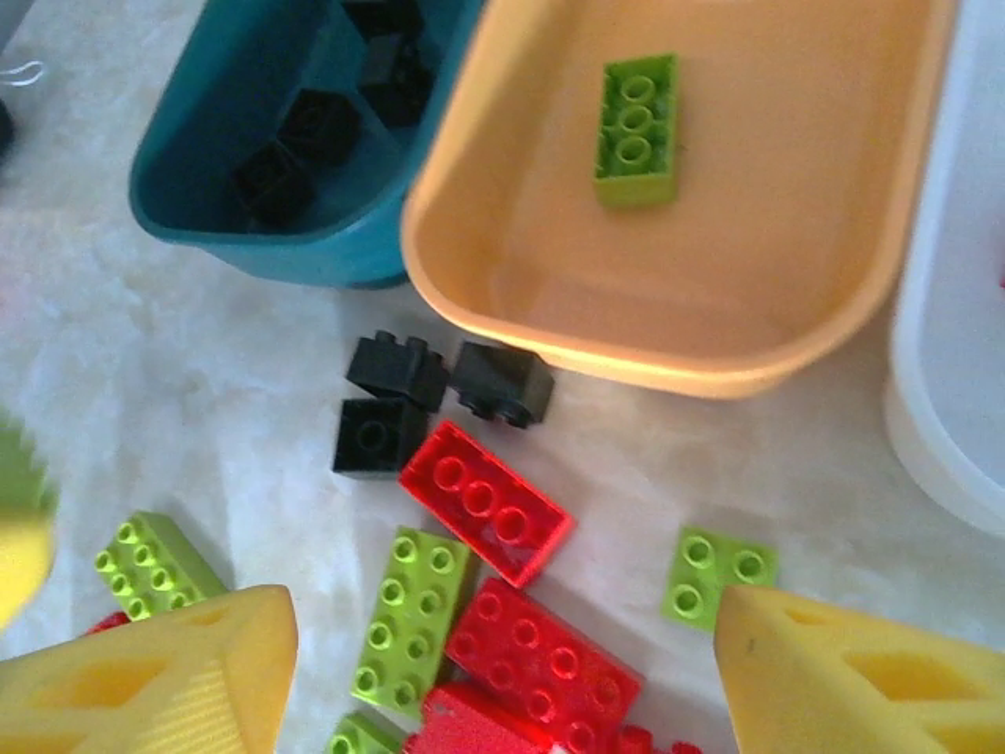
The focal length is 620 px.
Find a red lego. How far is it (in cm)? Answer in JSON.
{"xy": [542, 668], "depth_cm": 20.7}
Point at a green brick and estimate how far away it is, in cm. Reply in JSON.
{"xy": [713, 561], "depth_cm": 20.1}
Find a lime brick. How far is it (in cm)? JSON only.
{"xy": [427, 585], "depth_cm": 23.1}
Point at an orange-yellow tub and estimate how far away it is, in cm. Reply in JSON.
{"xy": [707, 294], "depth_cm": 24.9}
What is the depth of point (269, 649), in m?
0.084
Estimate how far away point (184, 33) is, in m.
0.434
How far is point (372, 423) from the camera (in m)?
0.256
